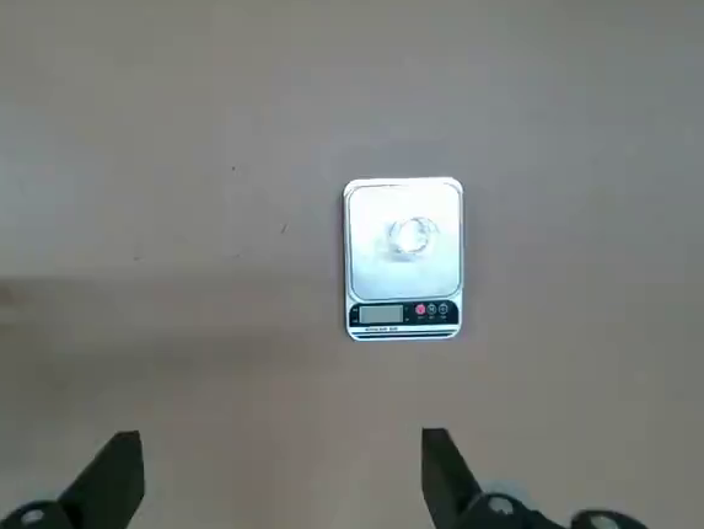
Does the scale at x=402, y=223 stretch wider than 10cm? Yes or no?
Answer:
Yes.
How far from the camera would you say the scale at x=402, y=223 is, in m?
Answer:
0.577m.
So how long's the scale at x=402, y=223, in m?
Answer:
0.201m.
